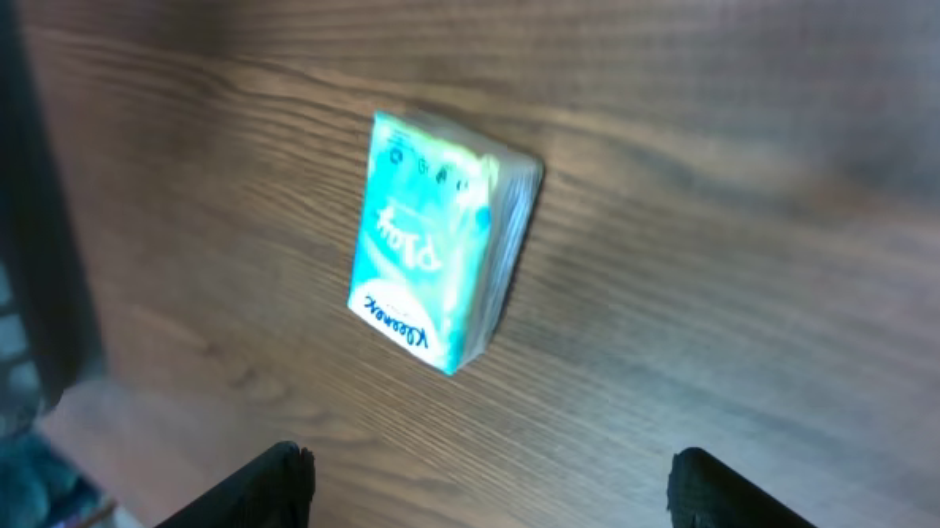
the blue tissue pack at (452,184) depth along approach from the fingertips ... 0.075 meters
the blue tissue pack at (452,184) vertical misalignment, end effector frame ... 0.035 meters up
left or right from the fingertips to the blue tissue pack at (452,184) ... left
